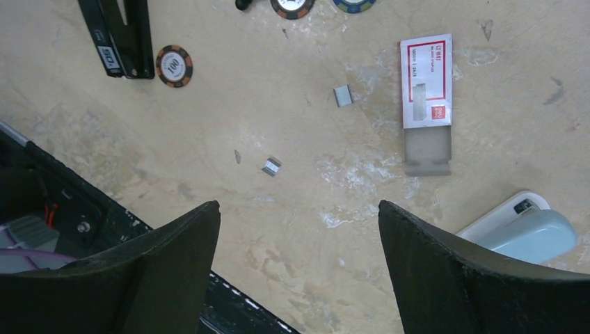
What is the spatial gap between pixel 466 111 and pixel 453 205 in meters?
0.082

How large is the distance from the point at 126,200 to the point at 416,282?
1.159ft

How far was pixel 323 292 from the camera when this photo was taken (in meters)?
0.324

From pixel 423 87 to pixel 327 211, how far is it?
5.55 inches

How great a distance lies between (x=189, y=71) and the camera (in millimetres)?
290

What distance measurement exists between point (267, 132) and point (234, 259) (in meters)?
0.152

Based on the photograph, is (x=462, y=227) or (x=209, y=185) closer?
(x=462, y=227)

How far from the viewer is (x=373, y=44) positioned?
0.247 meters

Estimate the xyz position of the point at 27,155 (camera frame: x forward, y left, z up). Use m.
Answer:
(0.368, 0.337, 0.019)

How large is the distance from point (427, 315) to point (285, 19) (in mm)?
245

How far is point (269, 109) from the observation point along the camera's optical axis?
284 mm

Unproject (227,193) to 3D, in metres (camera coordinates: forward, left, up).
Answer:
(0.319, 0.077, -0.023)

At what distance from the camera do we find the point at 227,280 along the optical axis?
1.152 feet

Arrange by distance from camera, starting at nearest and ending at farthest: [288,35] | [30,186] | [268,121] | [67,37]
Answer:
1. [288,35]
2. [268,121]
3. [67,37]
4. [30,186]

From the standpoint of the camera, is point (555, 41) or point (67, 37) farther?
point (67, 37)

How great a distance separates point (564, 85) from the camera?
0.223 meters

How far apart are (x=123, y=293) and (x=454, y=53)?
0.261 m

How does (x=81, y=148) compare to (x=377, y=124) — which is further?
(x=81, y=148)

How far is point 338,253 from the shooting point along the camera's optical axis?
0.307 metres

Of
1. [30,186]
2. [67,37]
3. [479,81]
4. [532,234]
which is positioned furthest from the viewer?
[30,186]

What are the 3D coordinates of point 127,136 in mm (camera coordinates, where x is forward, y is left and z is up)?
(331, 191, 39)

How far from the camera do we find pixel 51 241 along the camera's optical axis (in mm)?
396

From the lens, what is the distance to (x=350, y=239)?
299mm
